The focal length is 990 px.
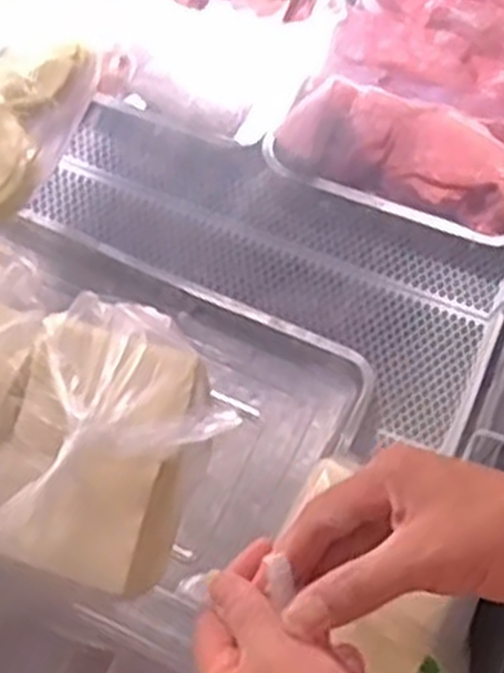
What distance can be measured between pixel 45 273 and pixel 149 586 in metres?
0.54

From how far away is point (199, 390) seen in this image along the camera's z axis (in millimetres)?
635

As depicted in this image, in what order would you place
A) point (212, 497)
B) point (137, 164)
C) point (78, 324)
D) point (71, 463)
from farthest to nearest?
point (137, 164), point (212, 497), point (78, 324), point (71, 463)

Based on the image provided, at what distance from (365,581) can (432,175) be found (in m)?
0.66

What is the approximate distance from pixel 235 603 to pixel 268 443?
1.664 feet

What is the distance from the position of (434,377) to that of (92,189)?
0.43 meters

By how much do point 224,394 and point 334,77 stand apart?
1.215 feet

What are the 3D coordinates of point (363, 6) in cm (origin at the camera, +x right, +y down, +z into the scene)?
(12.8, -37.7, 112.1)

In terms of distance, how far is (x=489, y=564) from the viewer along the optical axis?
0.45 m

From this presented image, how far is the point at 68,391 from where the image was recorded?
595mm

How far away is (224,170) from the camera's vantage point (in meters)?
1.08

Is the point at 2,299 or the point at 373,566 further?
the point at 2,299

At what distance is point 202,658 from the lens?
1.598ft

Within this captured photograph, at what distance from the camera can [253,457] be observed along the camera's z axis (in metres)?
1.00

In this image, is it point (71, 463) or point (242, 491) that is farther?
point (242, 491)

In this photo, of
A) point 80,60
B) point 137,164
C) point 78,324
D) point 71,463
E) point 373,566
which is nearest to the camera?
point 373,566

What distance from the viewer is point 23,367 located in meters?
0.63

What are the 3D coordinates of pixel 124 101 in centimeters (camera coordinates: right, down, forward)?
(-13.6, -25.2, 106.7)

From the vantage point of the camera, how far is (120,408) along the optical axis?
595 millimetres

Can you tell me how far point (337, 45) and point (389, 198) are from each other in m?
0.19

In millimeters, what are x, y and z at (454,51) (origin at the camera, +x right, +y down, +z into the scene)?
(220, -309, 1057)

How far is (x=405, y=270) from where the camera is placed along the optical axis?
3.462 ft
